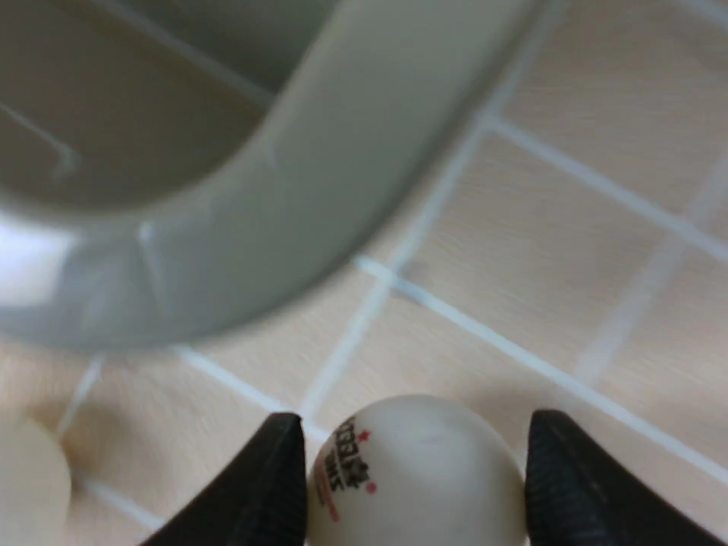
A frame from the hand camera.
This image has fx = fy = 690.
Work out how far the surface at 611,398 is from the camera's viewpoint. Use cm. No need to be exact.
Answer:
14 centimeters or so.
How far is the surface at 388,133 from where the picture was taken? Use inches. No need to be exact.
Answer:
The surface at 388,133 sits about 6 inches away.
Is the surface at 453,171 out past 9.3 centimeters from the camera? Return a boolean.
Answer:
true
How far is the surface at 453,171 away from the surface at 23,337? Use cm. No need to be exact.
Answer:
Approximately 11 centimeters.
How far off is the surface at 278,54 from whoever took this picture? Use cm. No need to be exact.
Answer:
I'd estimate 15 centimeters.
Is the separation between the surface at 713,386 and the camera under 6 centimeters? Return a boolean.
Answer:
false
